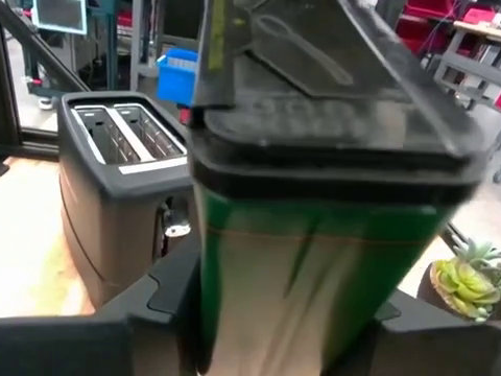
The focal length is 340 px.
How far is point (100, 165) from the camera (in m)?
0.29
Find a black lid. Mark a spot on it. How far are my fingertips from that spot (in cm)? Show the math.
Where the fingertips would meet: pixel (253, 247), depth ~ 10.9 cm
Black lid: pixel (327, 116), depth ~ 4.3 cm
Ahead = object depth - fingertip depth = 4.3 - 10.9 = -6.6 cm
Right of the fingertips ~ 0.3 cm
Down from the fingertips ~ -2.8 cm
Total distance = sqrt(ahead**2 + right**2 + down**2) = sqrt((-6.6)**2 + 0.3**2 + (-2.8)**2) = 7.2 cm
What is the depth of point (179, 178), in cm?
28.8
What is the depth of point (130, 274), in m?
0.30
